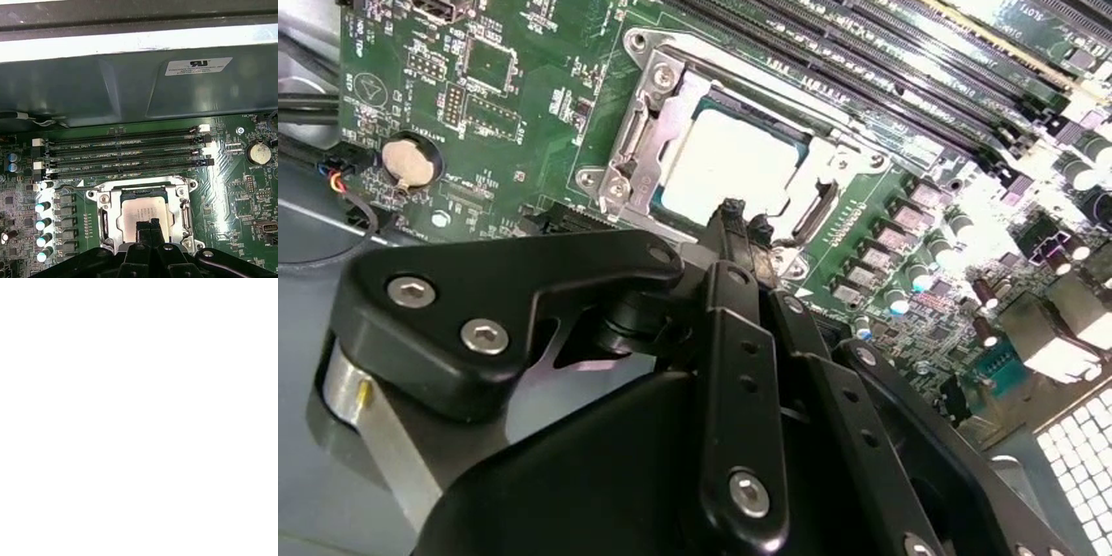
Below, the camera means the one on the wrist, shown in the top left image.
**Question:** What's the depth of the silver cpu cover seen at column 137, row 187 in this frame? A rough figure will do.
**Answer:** 21 centimetres

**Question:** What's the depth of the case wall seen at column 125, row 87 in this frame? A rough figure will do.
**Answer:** 13 centimetres

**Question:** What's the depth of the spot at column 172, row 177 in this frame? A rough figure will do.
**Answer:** 21 centimetres

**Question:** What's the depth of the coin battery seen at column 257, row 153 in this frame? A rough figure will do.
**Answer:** 21 centimetres

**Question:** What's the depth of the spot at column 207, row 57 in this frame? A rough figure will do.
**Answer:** 10 centimetres

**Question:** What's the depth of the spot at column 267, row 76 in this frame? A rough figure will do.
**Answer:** 14 centimetres

